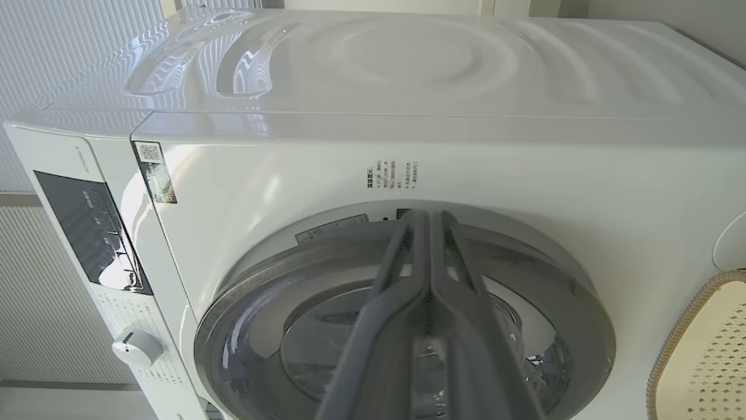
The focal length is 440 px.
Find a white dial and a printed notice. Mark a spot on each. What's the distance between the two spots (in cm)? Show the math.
White dial: pixel (136, 346), depth ≈ 49.8 cm
Printed notice: pixel (393, 174), depth ≈ 39.1 cm
Gap in the image plane ≈ 36.5 cm
Depth gap = 49.8 − 39.1 = 10.7 cm
Distance = √(gap in the image plane² + depth gap²) = √(36.5² + 10.7²) = 38.0 cm
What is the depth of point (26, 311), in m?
1.461
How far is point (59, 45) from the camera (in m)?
1.055
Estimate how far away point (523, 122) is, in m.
0.405
